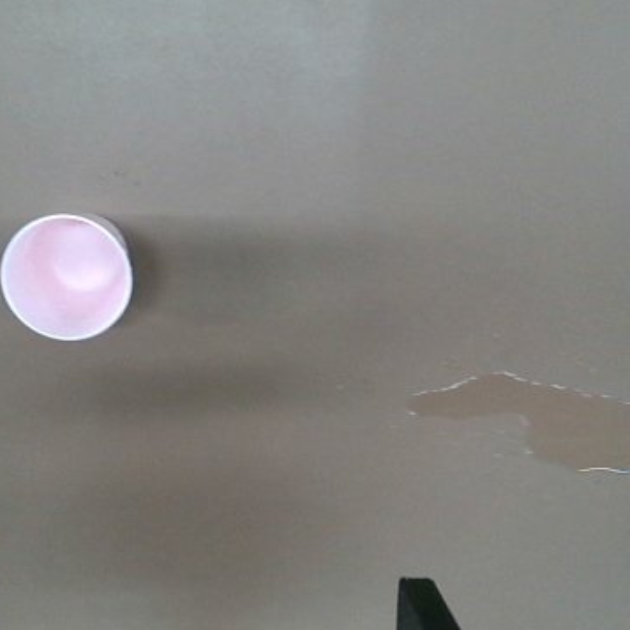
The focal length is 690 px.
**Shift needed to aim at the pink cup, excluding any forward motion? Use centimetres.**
Left by 11.2 cm / up by 8.4 cm.

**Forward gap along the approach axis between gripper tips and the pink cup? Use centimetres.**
31.9 cm.

